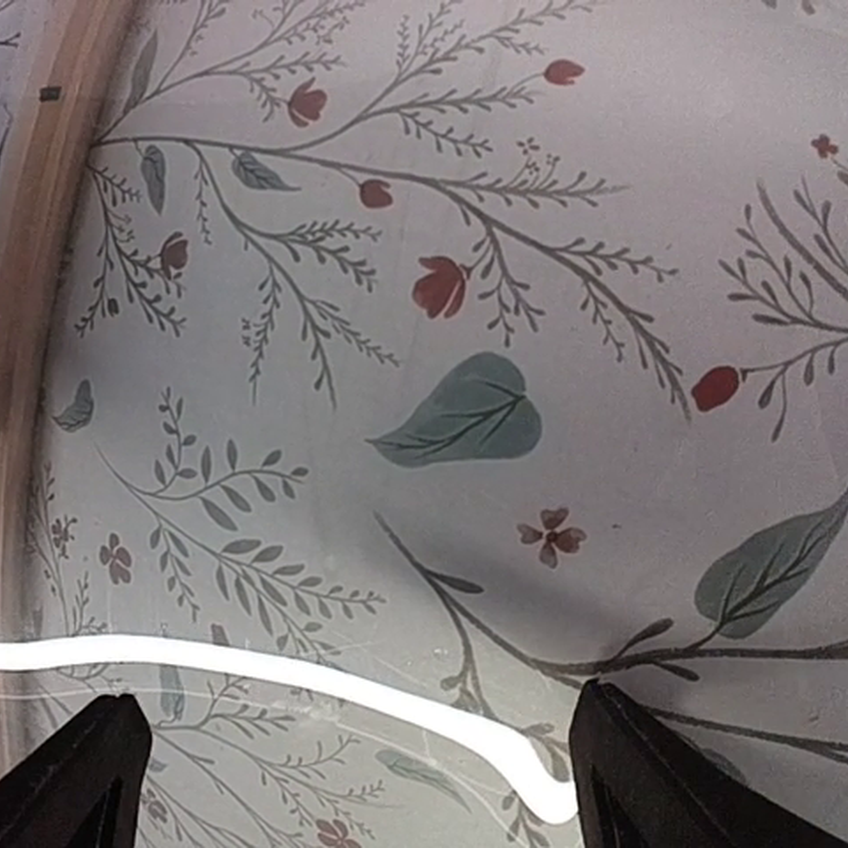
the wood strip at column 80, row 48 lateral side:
left
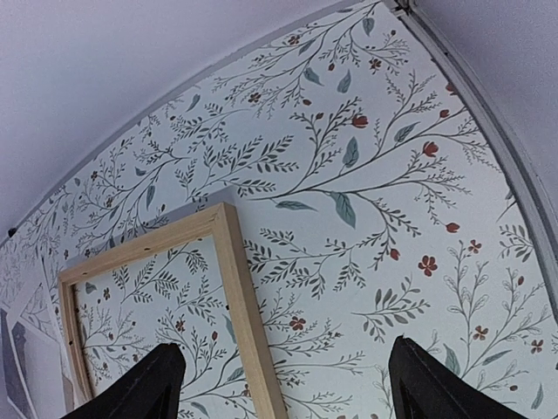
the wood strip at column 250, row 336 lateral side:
left
